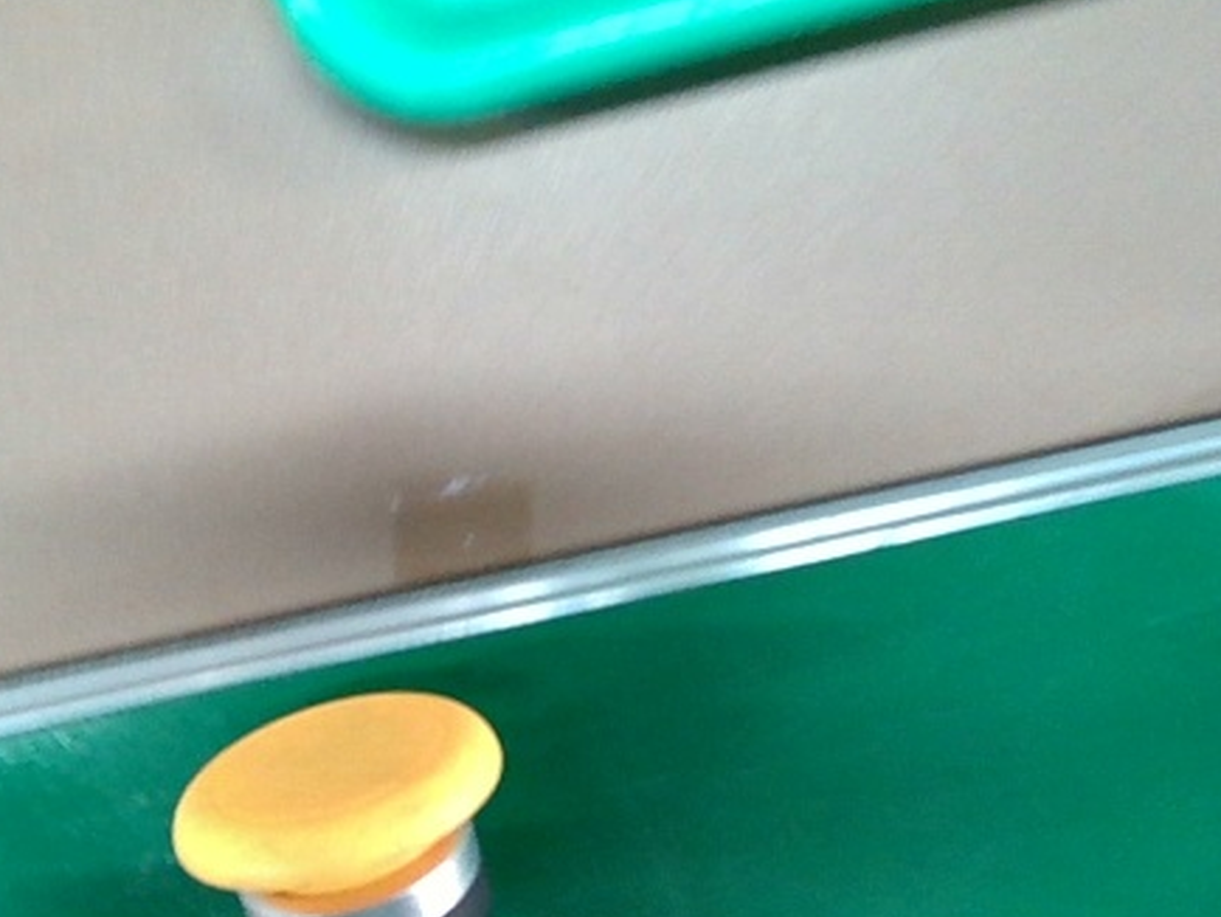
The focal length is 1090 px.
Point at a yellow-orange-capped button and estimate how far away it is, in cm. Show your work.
Pixel: (341, 791)
Endpoints: (176, 827), (498, 770)
Size in the image = sqrt((498 - 176)^2 + (827 - 770)^2) = 327 px
Actual size: about 4.1 cm
Depth = focal length * actual size / size in the image = 1090 * 4.1 / 327 = 13.7 cm
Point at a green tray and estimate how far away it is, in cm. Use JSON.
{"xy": [440, 18], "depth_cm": 19.7}
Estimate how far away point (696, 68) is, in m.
0.207
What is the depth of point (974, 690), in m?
0.165
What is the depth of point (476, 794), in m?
0.136
